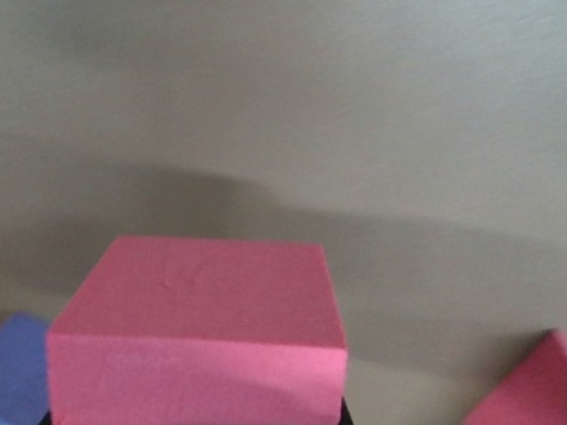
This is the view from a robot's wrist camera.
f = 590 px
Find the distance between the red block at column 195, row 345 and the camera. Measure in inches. I'd say 4.4 in.
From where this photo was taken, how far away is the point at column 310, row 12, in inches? Around 7.9 in.
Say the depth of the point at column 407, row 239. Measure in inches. The point at column 407, row 239 sits about 9.1 in away.
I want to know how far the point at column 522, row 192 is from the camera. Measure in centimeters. The camera is 22.2 cm from the point at column 522, row 192.
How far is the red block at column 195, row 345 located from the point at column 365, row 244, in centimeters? About 13.1 cm apart.
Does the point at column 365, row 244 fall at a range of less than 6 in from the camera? no
